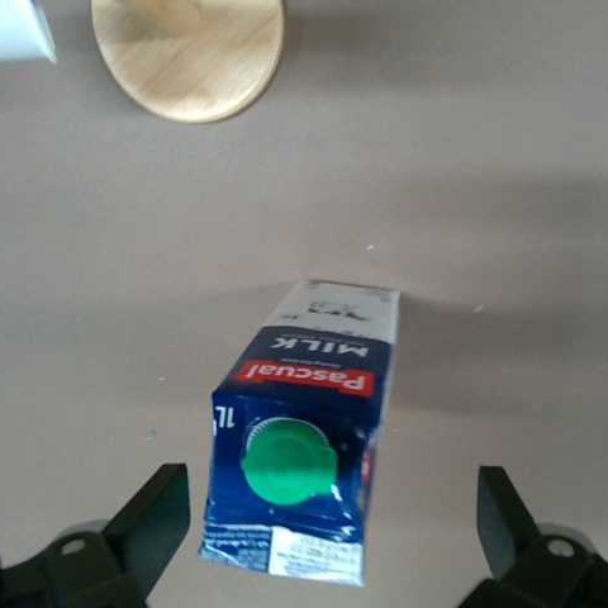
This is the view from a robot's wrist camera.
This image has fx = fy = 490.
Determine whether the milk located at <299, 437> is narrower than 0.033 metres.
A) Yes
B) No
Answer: B)
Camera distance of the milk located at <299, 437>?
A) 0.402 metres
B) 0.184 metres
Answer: B)
